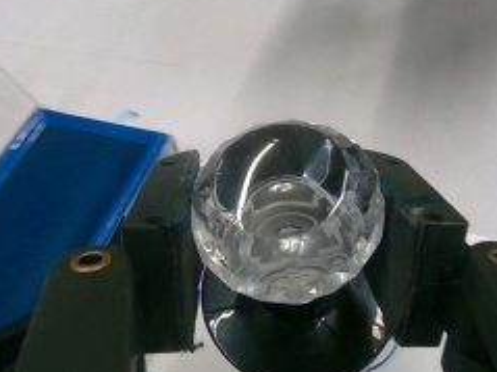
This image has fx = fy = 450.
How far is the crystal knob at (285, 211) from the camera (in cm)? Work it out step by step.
Actual size: about 3.7 cm
Opposite edges: (194, 201), (382, 222)
Size in pixels = sqrt((382 - 194)^2 + (222 - 201)^2) = 189 px
Distance from the camera = focal length * actual size / size in pixels = 450 * 3.7 / 189 = 8.8 cm
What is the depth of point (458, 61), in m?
0.263
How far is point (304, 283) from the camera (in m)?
0.085
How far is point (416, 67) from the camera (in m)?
0.264
